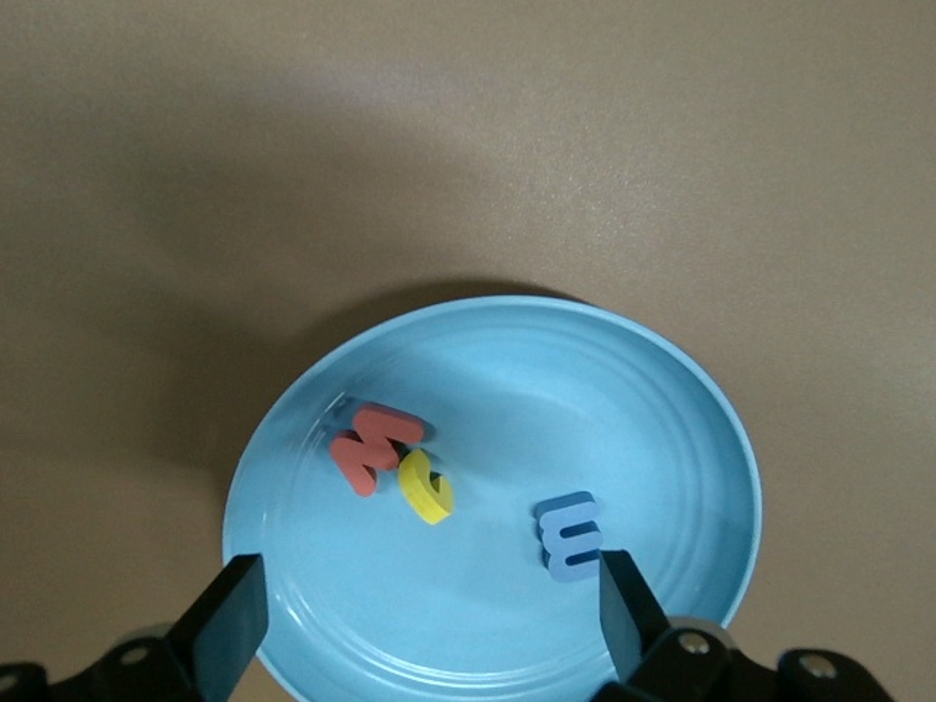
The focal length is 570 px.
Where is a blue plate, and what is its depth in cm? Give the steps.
Pixel: (547, 398)
Edge pixels: (228, 499), (759, 499)
Size in the image = 759 - 228 = 531 px
True size ≈ 18.5 cm
Distance from the camera = focal length · true size / size in the image = 570 · 18.5 / 531 = 19.9 cm
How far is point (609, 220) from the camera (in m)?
0.196
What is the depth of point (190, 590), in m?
0.227
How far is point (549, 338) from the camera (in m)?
0.198
